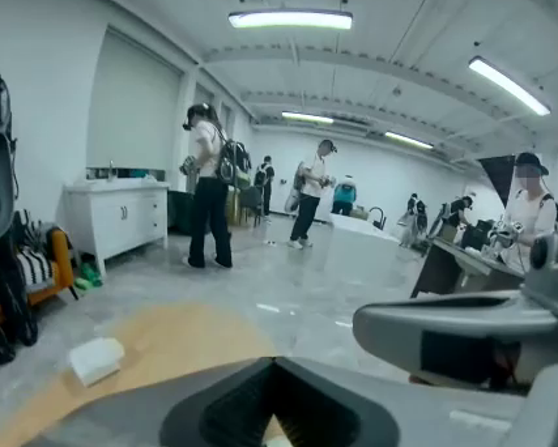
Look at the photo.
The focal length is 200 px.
- Need the closer of the spot at (222, 89) and the spot at (137, 114) to the camera.
- The spot at (137, 114).
- What's the distance to the table at (171, 335) from the camera position?
- ~0.46 meters.
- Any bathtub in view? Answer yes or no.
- No.
